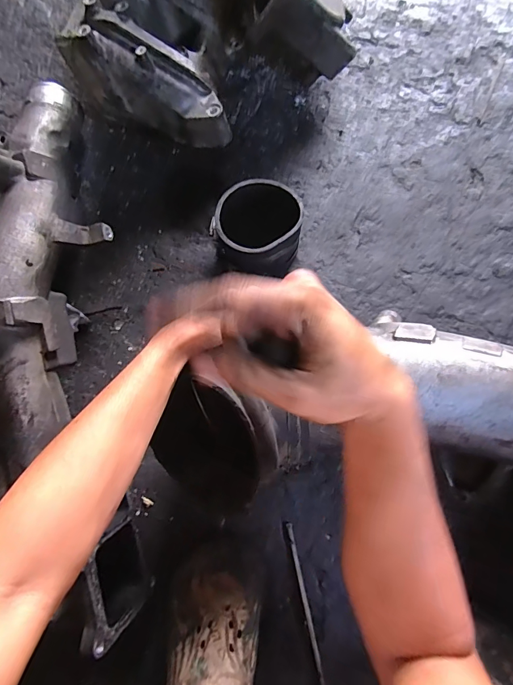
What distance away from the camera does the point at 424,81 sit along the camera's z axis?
2.365 ft

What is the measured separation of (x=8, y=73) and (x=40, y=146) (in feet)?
1.115

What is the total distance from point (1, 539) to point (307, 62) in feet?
2.518

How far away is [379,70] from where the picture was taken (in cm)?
72.9

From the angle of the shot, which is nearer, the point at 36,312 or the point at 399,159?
the point at 36,312

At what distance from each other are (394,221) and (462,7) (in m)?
0.487

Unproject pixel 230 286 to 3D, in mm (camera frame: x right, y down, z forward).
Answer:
(-13, -28, 201)

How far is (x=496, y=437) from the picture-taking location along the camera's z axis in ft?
1.426

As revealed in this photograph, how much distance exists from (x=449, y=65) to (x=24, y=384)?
2.887ft

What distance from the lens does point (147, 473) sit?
1.920 feet

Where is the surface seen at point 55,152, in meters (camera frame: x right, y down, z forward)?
(-0.293, -0.277, 0.578)

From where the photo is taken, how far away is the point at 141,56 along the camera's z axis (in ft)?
1.799

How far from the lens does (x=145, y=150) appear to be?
700mm

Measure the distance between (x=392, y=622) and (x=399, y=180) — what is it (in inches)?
24.84

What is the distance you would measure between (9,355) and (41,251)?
13.4 centimetres

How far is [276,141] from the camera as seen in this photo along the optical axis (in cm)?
70.1

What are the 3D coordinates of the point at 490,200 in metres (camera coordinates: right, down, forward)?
(0.390, -0.238, 0.667)

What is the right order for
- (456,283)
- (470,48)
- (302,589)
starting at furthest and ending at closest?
(470,48)
(456,283)
(302,589)

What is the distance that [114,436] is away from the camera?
0.335 m

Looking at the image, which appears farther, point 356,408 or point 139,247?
point 139,247

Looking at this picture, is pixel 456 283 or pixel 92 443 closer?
pixel 92 443

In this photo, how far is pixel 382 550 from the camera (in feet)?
0.919

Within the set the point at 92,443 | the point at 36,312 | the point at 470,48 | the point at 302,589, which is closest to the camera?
the point at 92,443
